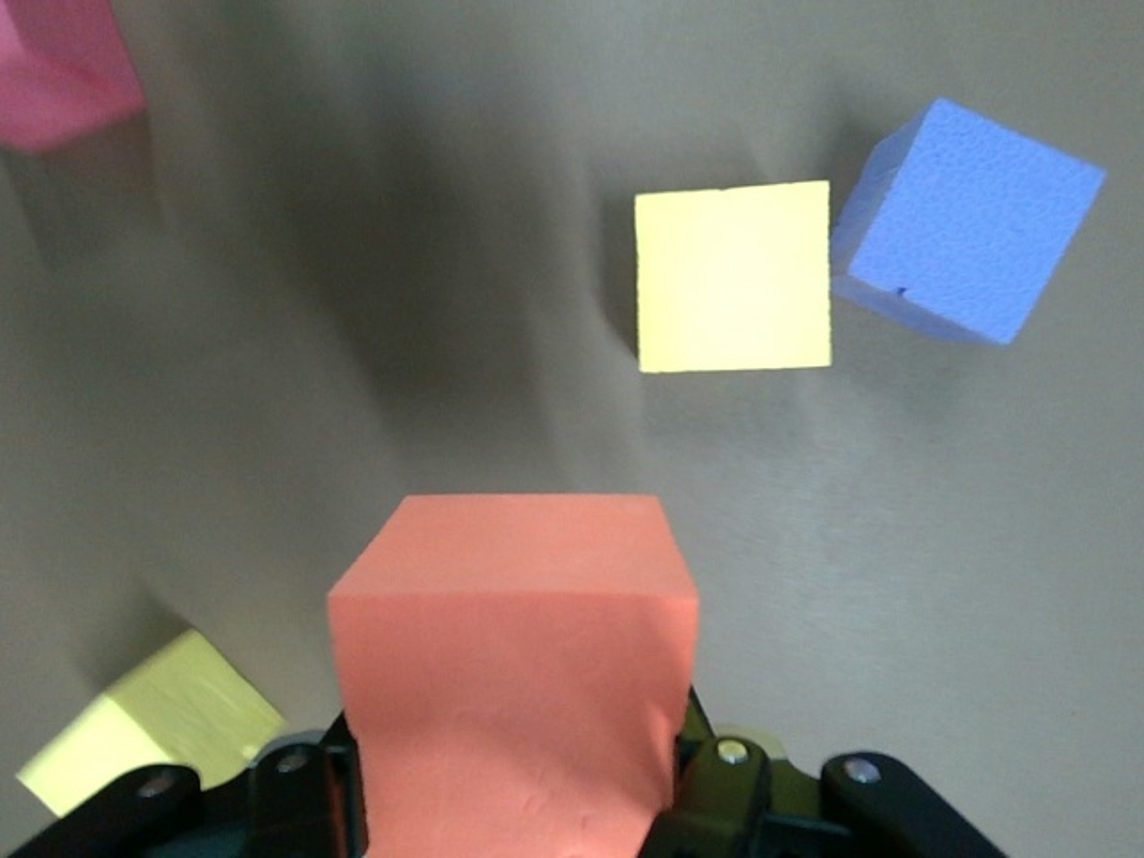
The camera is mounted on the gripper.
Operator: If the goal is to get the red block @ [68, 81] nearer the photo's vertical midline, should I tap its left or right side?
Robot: Left.
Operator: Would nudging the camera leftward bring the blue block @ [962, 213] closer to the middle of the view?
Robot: No.
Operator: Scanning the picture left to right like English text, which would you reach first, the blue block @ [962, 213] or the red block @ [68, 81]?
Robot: The red block.
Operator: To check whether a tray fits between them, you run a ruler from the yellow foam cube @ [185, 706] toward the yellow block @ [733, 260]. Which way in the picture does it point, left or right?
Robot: Right.
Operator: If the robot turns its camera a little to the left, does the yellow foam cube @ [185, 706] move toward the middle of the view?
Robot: Yes.
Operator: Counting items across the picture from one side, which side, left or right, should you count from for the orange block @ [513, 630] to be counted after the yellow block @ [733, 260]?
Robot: Right.
